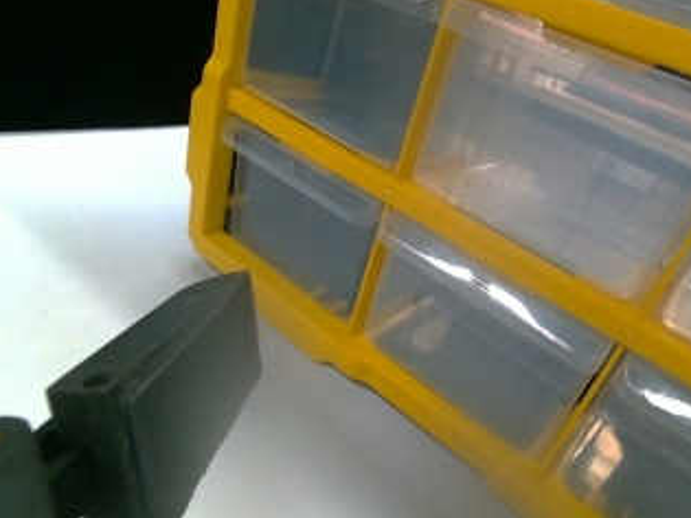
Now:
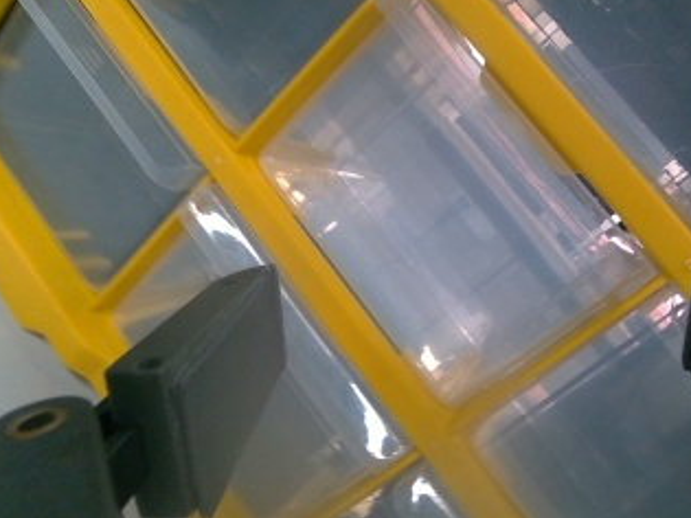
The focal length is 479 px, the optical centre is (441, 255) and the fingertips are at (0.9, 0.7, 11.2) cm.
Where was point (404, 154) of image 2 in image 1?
[520, 136]
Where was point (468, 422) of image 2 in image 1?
[651, 307]
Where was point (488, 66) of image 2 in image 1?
[545, 24]
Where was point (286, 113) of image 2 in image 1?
[417, 141]
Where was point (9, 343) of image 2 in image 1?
[314, 377]
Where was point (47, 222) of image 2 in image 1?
[302, 289]
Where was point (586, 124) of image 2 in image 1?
[648, 25]
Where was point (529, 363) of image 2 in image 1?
[685, 241]
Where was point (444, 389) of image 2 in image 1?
[623, 289]
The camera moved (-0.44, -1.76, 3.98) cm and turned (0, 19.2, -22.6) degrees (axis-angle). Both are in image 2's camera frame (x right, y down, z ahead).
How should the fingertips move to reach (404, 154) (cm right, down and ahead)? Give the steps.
In image 1: (520, 136)
Lens distortion: small
With the camera's turn undone = (520, 136) rotated by (0, -19.2, 22.6) degrees = (402, 145)
Shift in y = 145 - 154 = -9 px, too small to triangulate
Estimated depth ~ 15.7 cm
Right of the camera = (x - centre x) * depth / focal length = (404 - 441) * 15.7 / 479 = -1.2 cm
Down from the camera = (y - centre y) * depth / focal length = (154 - 255) * 15.7 / 479 = -3.3 cm
Offset = (right, down, depth) - fingertips = (-1.2, -3.3, 15.7) - (0.9, 0.7, 11.2) = (-2.1, -4.0, 4.5) cm
Would closing now pinch that exact spot? no
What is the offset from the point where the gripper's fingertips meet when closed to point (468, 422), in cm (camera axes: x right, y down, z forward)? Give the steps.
In image 1: (651, 307)
Lens distortion: small
With the camera's turn undone = (651, 307) rotated by (0, -19.2, 22.6) degrees = (450, 344)
Shift in y = 344 - 422 = -78 px
Pixels from centre = 344 - 255 = 89 px
Depth = (focal length * move down - pixels from centre * move ahead) / shift = (479 * (-1.76) - 89 * 3.98) / (-78) = (-843.04 - 354.22) / (-78) = -1197.26 / (-78) = 15.3 cm
Right of the camera = (x - centre x) * depth / focal length = (468 - 441) * 15.3 / 479 = 0.9 cm
Down from the camera = (y - centre y) * depth / focal length = (422 - 255) * 15.3 / 479 = 5.3 cm
Offset = (right, down, depth) - fingertips = (0.9, 5.3, 15.3) - (0.9, 0.7, 11.2) = (0.0, 4.6, 4.1) cm
Would closing now pinch that exact spot? no
